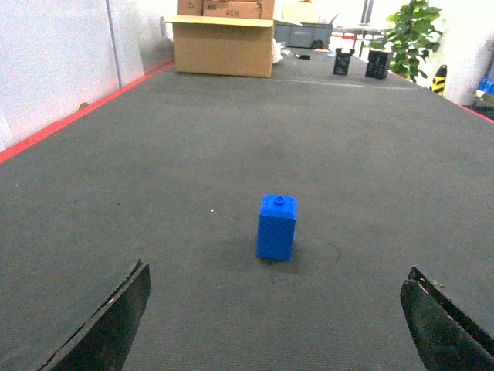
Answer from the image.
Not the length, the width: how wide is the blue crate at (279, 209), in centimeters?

4.2 cm

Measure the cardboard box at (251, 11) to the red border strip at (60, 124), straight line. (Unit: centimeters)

96.1 cm

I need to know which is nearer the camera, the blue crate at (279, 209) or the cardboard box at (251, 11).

the blue crate

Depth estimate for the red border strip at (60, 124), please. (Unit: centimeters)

80.8 cm

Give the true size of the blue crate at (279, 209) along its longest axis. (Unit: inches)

3.2 in

